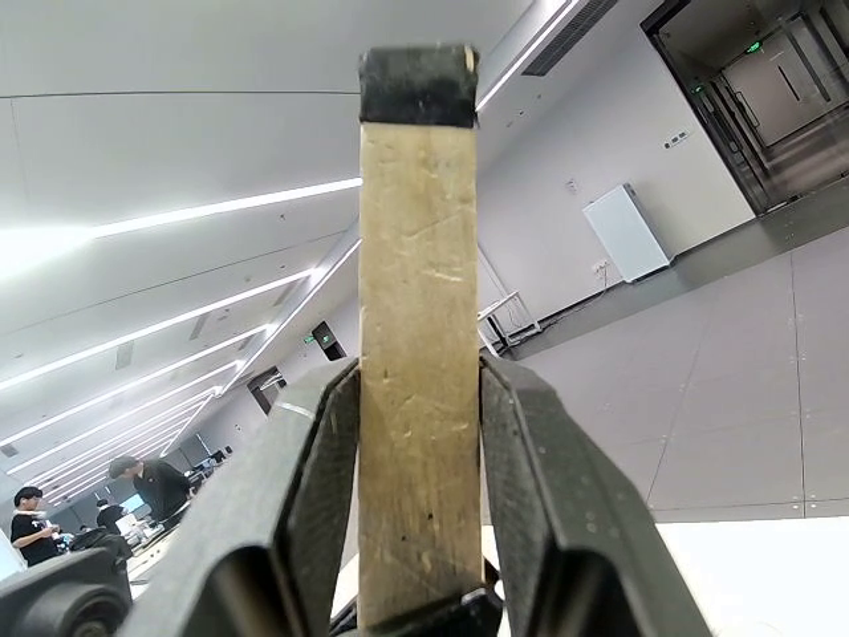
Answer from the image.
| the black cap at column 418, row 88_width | 1.9 centimeters. |
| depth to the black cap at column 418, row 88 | 9.5 centimeters. |
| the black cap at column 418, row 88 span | 2.8 centimeters. |
